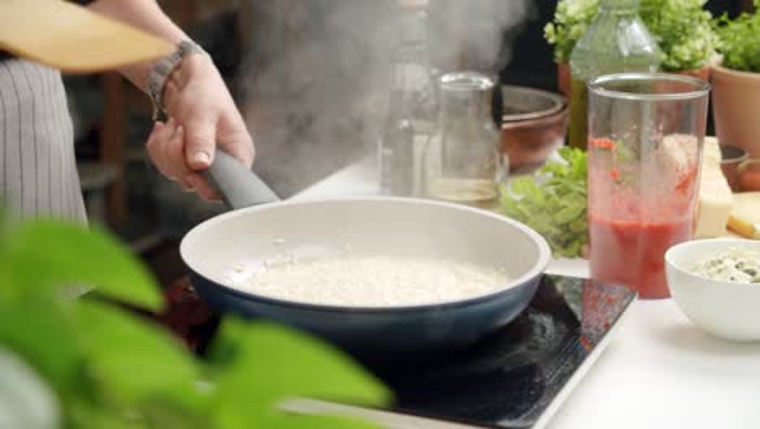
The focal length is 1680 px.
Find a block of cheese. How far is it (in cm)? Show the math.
Position in the image: (712, 194)
Edges: (710, 238), (712, 137)
Size in pixels = sqrt((712 - 710)^2 + (238 - 137)^2) = 101 px
Real size: about 8.2 cm
Distance = focal length * real size / size in pixels = 1680 * 8.2 / 101 = 136.4 cm
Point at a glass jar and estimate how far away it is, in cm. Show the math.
Position in the image: (642, 174)
Edges: (630, 286), (653, 73)
Size in pixels = sqrt((653 - 630)^2 + (286 - 73)^2) = 214 px
Real size: about 16.5 cm
Distance = focal length * real size / size in pixels = 1680 * 16.5 / 214 = 129.5 cm
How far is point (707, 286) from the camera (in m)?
1.172
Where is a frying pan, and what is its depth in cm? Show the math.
Position in the image: (362, 241)
Edges: (184, 238), (535, 286)
Size in pixels = sqrt((535 - 184)^2 + (286 - 238)^2) = 354 px
Real size: about 25.5 cm
Distance = focal length * real size / size in pixels = 1680 * 25.5 / 354 = 121.0 cm
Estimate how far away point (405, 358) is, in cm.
106.2
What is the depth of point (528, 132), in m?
1.585
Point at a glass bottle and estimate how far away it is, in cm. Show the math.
Position in the image: (465, 145)
Edges: (465, 72), (465, 203)
Size in pixels = 203 - 72 = 131 px
Real size: about 11.8 cm
Distance = focal length * real size / size in pixels = 1680 * 11.8 / 131 = 151.3 cm
